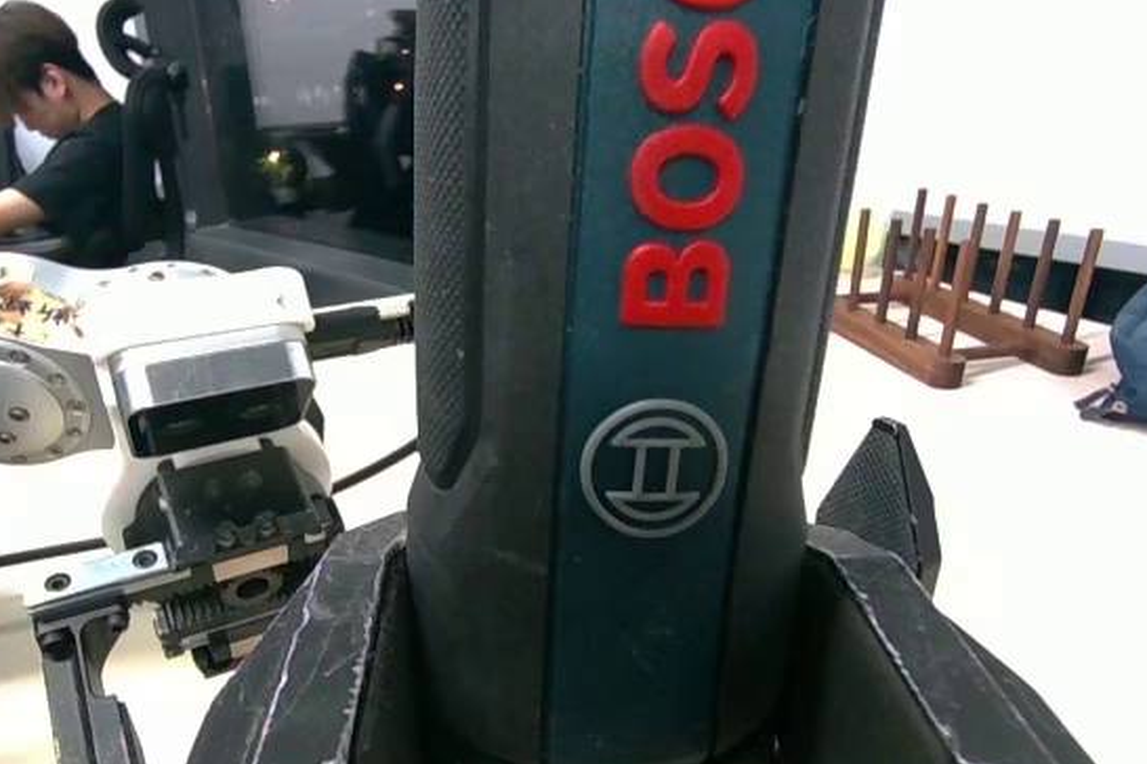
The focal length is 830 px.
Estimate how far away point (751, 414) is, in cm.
6.4
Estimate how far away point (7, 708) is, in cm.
28.1
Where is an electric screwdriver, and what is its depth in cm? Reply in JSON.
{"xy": [641, 114], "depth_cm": 5.7}
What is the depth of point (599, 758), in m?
0.07
